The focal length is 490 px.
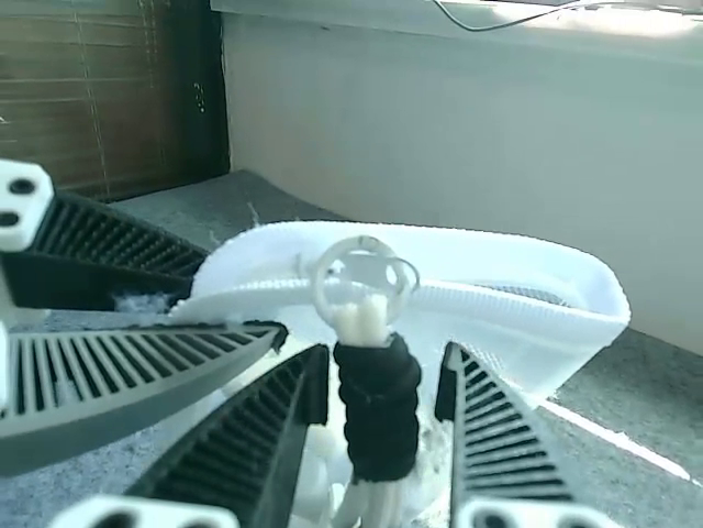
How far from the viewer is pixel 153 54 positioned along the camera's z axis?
2.222 feet

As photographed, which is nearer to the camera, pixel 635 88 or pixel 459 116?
pixel 635 88

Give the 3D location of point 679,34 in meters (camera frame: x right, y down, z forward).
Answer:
(0.225, -0.164, 0.353)

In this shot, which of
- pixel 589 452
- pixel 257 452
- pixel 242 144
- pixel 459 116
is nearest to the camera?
pixel 257 452

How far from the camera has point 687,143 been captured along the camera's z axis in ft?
1.318

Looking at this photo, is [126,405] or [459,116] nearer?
[126,405]

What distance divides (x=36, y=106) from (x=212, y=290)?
0.633 metres

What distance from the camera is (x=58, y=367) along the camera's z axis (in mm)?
102

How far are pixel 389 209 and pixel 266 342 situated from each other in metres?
0.512

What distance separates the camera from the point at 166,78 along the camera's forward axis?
0.701 m

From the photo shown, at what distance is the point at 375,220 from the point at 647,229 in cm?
31.9

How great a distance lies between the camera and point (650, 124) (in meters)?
0.413

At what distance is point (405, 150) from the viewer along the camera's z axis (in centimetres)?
58.2

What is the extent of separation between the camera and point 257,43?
674mm

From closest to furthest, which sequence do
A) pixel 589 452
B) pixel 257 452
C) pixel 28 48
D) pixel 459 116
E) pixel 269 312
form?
1. pixel 257 452
2. pixel 269 312
3. pixel 589 452
4. pixel 459 116
5. pixel 28 48

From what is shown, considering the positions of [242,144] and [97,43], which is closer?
[97,43]

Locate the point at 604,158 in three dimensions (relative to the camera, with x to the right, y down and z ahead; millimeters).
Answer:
(216, -95, 447)

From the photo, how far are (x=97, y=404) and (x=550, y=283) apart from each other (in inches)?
4.74

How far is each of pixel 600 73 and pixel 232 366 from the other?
1.395 feet

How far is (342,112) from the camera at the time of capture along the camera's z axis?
623mm

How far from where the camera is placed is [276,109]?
2.289 ft

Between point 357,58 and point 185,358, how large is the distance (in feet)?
1.745

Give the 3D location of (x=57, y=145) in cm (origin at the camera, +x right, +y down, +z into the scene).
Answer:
(-39.2, -15.2, 63.6)
